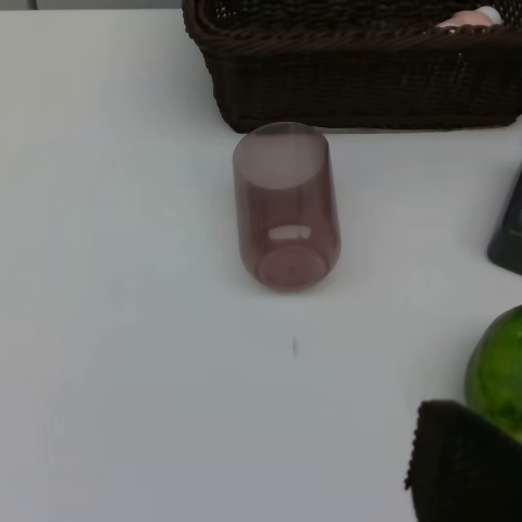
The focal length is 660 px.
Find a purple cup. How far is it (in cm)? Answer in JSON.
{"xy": [284, 206], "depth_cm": 39.7}
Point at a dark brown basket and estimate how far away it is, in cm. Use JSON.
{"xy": [349, 81], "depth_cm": 45.7}
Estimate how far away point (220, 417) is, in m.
0.37
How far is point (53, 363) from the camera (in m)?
0.40
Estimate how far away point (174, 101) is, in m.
0.55
